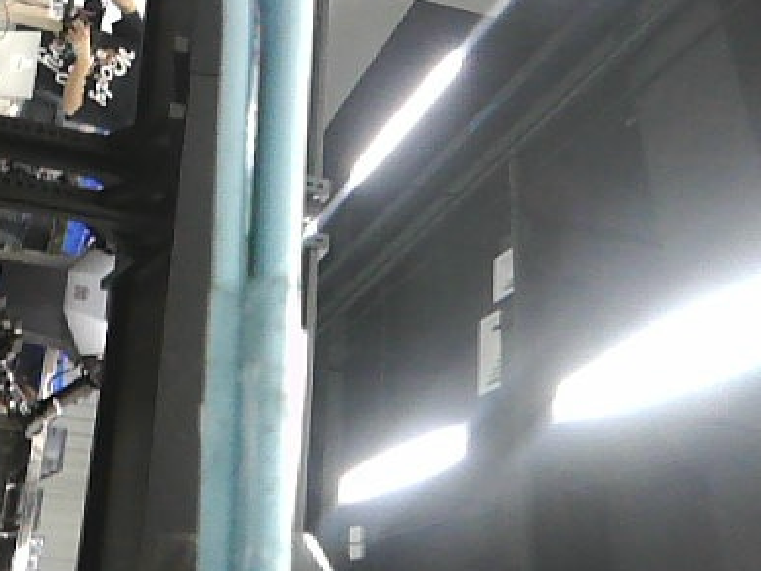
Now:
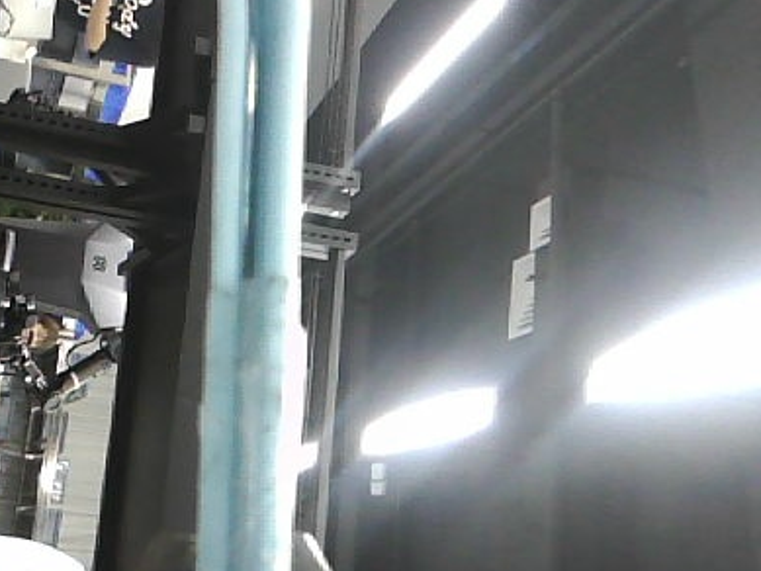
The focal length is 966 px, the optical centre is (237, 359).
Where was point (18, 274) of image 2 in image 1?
[4, 300]
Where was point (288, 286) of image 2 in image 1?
moved
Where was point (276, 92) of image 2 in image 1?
moved
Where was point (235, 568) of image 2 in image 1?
moved
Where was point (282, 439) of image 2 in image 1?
moved
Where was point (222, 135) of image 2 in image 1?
moved
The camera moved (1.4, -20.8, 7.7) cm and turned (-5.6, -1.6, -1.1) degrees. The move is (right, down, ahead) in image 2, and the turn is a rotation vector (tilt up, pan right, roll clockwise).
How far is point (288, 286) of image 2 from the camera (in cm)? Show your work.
In image 1: it moved, so can't triangulate
Depth ≈ 9.4 cm
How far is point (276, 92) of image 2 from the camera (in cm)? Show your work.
In image 1: it moved, so can't triangulate
Depth ≈ 8.9 cm
